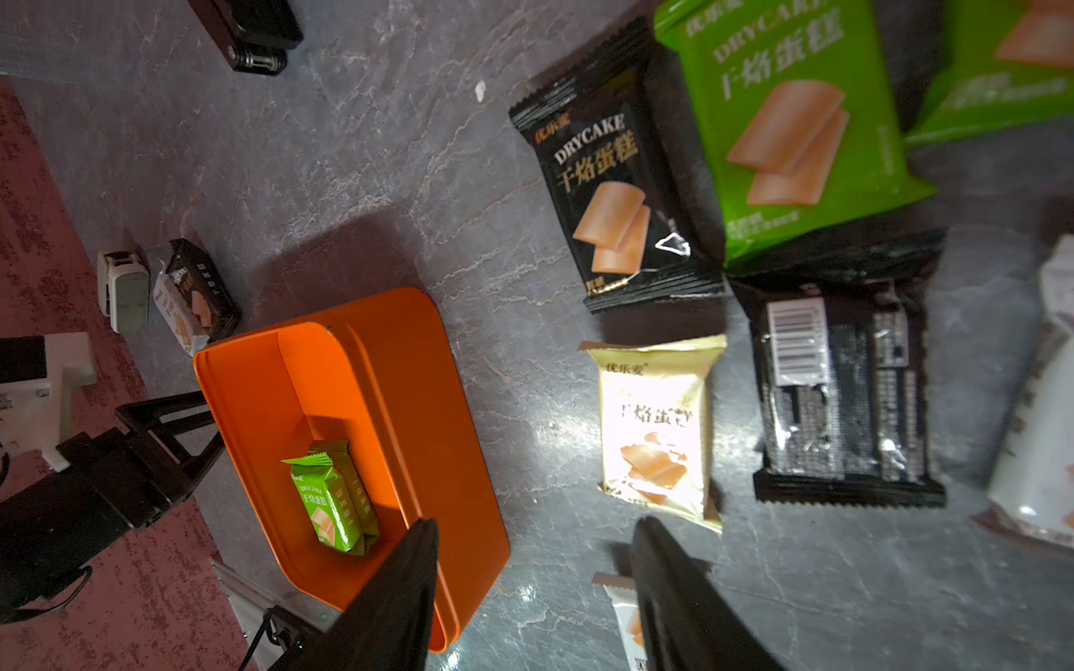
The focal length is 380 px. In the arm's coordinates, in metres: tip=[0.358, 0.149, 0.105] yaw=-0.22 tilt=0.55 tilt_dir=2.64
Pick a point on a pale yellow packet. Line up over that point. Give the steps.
Pale yellow packet: at (654, 390)
Spot straight below the gripper: (626, 406)
Offset right in the image ≈ 0.011 m
Offset up in the image ≈ 0.010 m
Image right, in the arm's axes = (cos(yaw), sin(yaw)) = (cos(-0.22), sin(-0.22)) = (0.976, -0.218)
Image up, in the arm's axes = (-sin(yaw), cos(yaw)) = (0.218, 0.976)
Move = offset right · image right + offset up · image up = 0.011 · (0.976, -0.218) + 0.010 · (0.218, 0.976) = (0.013, 0.007) m
Goal = tip + move = (0.358, 0.149) + (0.013, 0.007) = (0.371, 0.156) m
Distance to move = √(0.013² + 0.007²) = 0.015 m
Lined up already (within 0.02 m)? 0.015 < 0.02, so yes
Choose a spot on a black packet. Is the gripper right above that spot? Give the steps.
Black packet: at (594, 103)
Spot straight below the gripper: (626, 406)
Offset right in the image ≈ -0.019 m
Offset up in the image ≈ 0.106 m
Image right, in the arm's axes = (cos(yaw), sin(yaw)) = (cos(-0.22), sin(-0.22)) = (0.976, -0.218)
Image up, in the arm's axes = (-sin(yaw), cos(yaw)) = (0.218, 0.976)
Move = offset right · image right + offset up · image up = -0.019 · (0.976, -0.218) + 0.106 · (0.218, 0.976) = (0.005, 0.108) m
Goal = tip + move = (0.358, 0.149) + (0.005, 0.108) = (0.363, 0.257) m
Distance to move = √(0.005² + 0.108²) = 0.108 m
Lined up (within 0.02 m)? 0.108 ≥ 0.02, so no
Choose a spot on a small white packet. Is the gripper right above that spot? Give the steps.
Small white packet: at (621, 588)
Spot straight below the gripper: (626, 406)
Offset right in the image ≈ 0.005 m
Offset up in the image ≈ -0.094 m
Image right, in the arm's axes = (cos(yaw), sin(yaw)) = (cos(-0.22), sin(-0.22)) = (0.976, -0.218)
Image up, in the arm's axes = (-sin(yaw), cos(yaw)) = (0.218, 0.976)
Move = offset right · image right + offset up · image up = 0.005 · (0.976, -0.218) + (-0.094) · (0.218, 0.976) = (-0.016, -0.093) m
Goal = tip + move = (0.358, 0.149) + (-0.016, -0.093) = (0.342, 0.056) m
Distance to move = √((-0.016)² + (-0.093)²) = 0.094 m
Lined up (within 0.02 m)? 0.094 ≥ 0.02, so no
